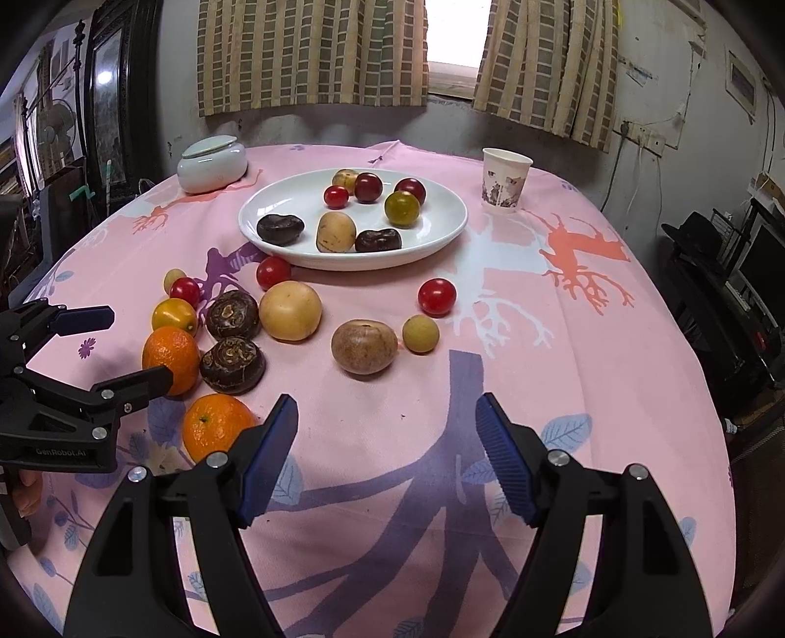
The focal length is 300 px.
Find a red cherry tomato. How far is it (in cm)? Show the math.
Pixel: (437, 295)
Edge pixels: (418, 297), (456, 297)
Span in the image = 456 - 418 = 38 px
Actual span ≈ 3.0 cm
Distance = focal length * actual span / span in the image = 300 * 3.0 / 38 = 23.7 cm
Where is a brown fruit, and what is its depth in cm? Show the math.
Pixel: (363, 346)
Edge pixels: (331, 347), (397, 347)
Span in the image = 397 - 331 = 66 px
Actual span ≈ 4.1 cm
Distance = focal length * actual span / span in the image = 300 * 4.1 / 66 = 18.6 cm
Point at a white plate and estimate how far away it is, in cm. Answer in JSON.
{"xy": [298, 196], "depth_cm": 37.1}
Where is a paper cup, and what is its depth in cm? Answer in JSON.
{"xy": [505, 169], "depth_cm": 34.0}
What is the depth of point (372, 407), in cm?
17.7
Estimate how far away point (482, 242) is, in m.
0.317
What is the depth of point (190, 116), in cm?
92.1
